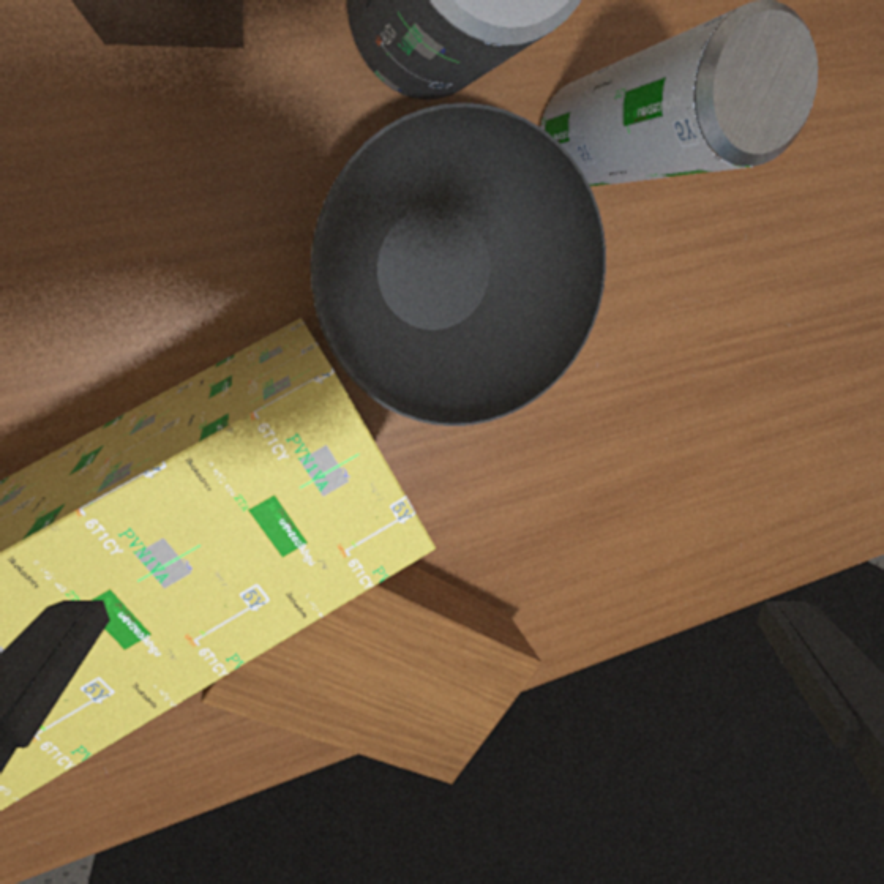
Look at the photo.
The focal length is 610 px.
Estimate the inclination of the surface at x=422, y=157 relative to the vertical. 42 degrees
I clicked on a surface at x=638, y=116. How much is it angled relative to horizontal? 90 degrees
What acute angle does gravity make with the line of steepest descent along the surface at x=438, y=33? 0 degrees
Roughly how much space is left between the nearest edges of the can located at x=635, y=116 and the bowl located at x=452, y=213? 1.1 cm
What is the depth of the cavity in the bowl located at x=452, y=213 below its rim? 5.6 cm
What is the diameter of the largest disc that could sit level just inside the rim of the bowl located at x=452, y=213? 14.2 cm
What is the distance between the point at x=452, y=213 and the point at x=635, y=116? 10.8 cm
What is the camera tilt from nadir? 25 degrees
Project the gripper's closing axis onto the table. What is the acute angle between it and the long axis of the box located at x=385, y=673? 36 degrees
